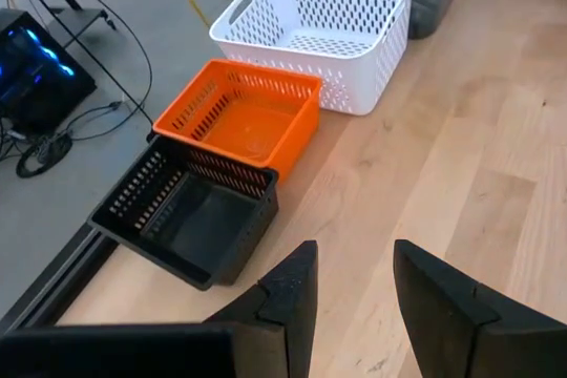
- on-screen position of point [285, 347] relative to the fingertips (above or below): below
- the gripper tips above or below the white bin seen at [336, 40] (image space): below
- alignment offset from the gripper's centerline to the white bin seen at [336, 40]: right 0.7 centimeters and up 9.1 centimeters
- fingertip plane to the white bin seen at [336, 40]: 38.9 centimeters
